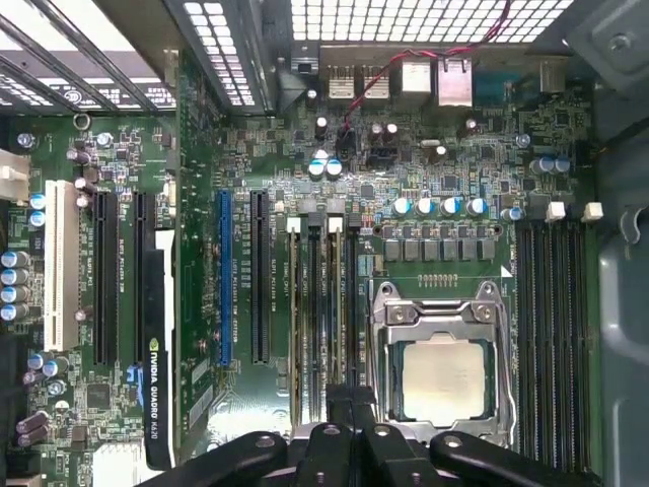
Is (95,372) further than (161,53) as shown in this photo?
Yes

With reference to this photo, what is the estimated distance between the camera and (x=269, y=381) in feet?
0.703

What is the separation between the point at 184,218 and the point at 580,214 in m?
0.193

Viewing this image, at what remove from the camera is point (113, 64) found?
0.163 metres

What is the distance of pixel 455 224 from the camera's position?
22.0cm

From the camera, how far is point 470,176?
0.221m

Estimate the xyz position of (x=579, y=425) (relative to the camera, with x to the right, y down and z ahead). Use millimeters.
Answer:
(140, 96, 216)

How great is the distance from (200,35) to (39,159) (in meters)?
0.135

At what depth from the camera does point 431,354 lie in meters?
0.210

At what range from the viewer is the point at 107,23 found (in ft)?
0.440

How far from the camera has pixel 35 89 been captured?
18.5 centimetres

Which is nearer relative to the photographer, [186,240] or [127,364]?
[186,240]

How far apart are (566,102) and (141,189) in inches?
9.50

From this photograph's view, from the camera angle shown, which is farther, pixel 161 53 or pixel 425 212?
pixel 425 212

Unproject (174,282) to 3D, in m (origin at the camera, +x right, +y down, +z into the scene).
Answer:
(-0.054, 0.012, 0.146)

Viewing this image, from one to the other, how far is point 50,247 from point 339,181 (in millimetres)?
150

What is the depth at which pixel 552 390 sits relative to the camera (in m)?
0.216

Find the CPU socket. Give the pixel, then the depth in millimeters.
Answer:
(438, 376), 210 millimeters
